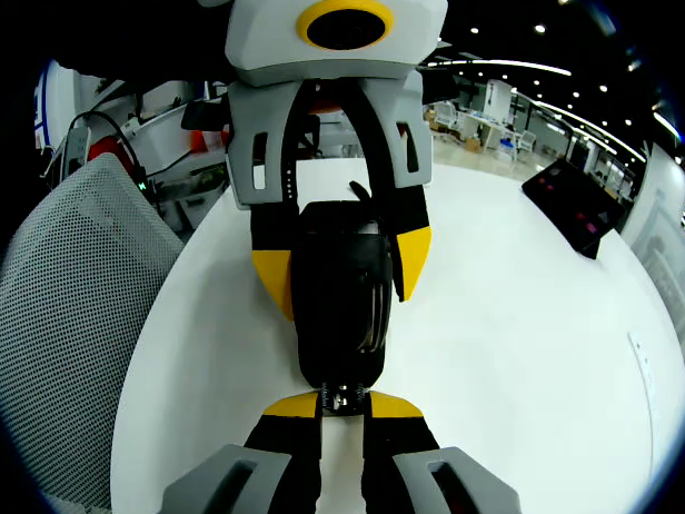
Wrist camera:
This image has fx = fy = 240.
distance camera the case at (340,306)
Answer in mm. about 100 mm
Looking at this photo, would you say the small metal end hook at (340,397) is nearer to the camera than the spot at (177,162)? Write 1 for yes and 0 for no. 1
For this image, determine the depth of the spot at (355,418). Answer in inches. about 4.6 in
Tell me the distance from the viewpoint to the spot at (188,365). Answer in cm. about 13.4 cm
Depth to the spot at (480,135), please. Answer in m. about 3.238 m
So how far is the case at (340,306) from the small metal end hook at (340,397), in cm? about 5.5 cm
